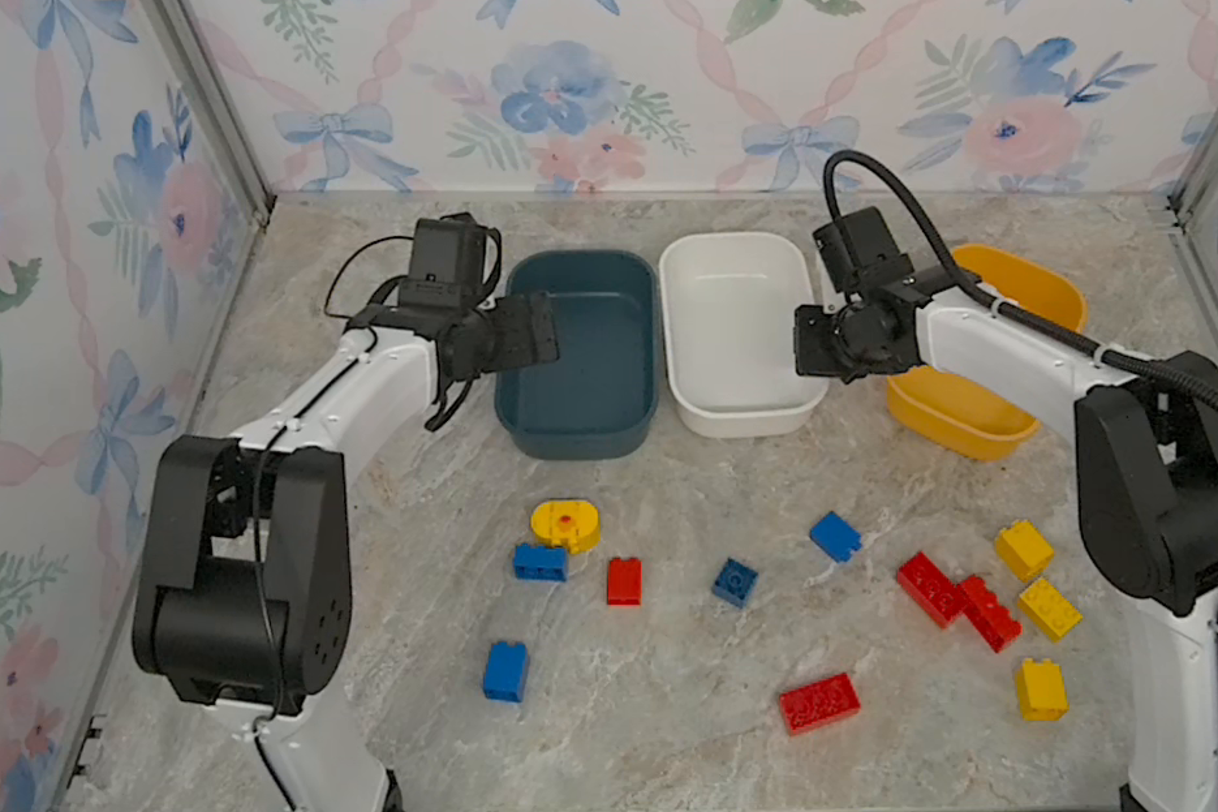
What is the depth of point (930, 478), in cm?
98.9
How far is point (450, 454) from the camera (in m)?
1.000
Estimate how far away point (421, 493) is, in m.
0.975
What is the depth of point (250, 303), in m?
1.132
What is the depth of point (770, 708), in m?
0.846
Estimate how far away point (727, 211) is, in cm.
122.4
